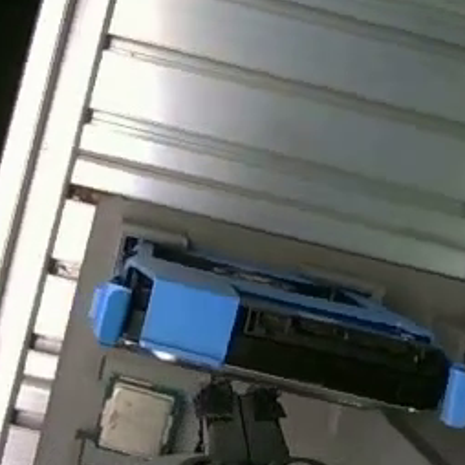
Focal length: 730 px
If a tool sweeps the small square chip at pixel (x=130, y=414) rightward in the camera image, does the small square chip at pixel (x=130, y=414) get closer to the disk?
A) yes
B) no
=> A)
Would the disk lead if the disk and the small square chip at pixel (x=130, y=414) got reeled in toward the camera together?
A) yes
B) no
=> A)
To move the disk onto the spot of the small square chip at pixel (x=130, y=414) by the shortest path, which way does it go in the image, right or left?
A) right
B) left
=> B)
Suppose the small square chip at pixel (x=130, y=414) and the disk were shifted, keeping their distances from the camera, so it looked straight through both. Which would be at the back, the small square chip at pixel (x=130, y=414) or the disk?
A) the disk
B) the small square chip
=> B)
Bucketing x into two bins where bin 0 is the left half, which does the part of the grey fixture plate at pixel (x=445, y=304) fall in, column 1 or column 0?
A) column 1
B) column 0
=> A)
